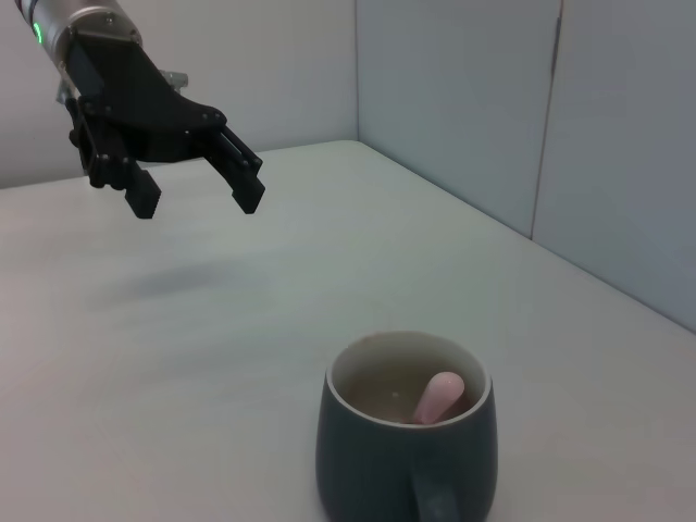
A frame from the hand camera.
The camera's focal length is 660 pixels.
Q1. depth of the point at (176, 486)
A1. The camera is 0.371 m from the point at (176, 486).

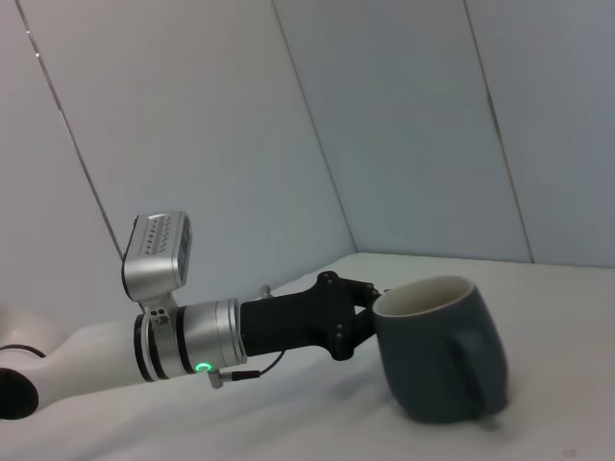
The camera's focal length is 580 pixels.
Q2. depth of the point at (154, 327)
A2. The camera is 0.472 m from the point at (154, 327).

